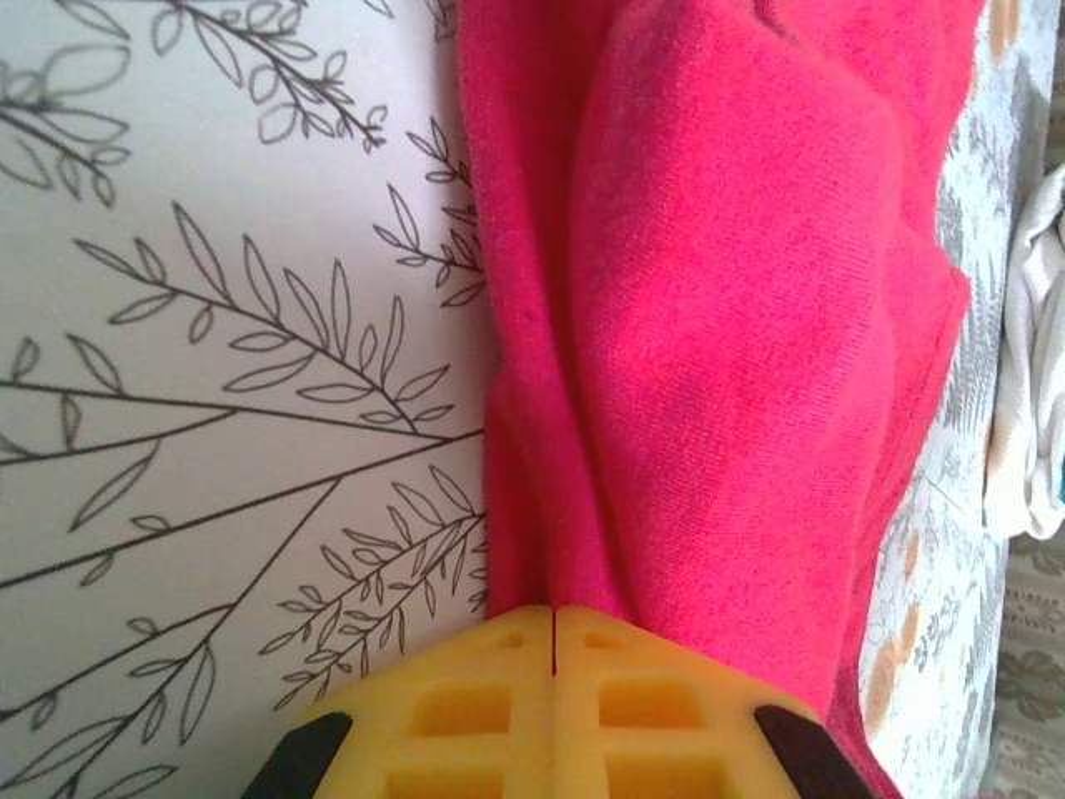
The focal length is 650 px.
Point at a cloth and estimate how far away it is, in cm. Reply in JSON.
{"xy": [1022, 495], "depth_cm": 39.3}
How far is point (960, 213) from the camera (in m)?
0.283
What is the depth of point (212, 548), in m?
0.062
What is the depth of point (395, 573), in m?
0.078
